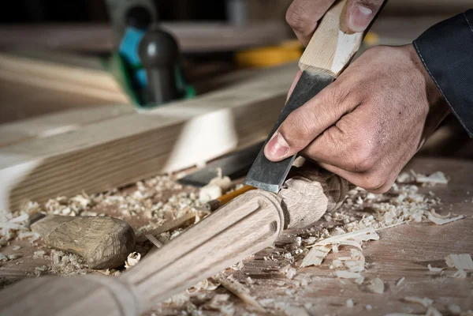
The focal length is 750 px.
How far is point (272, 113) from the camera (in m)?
0.727
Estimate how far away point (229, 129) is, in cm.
68.9
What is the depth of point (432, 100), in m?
0.525
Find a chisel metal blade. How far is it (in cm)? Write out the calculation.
Location: (280, 169)
Endpoints: (259, 188), (318, 73)
Size in the image = sqrt((318 - 259)**2 + (188 - 73)**2) = 129 px
True size ~ 8.5 cm
Depth = focal length * true size / size in the image = 750 * 8.5 / 129 = 49.4 cm
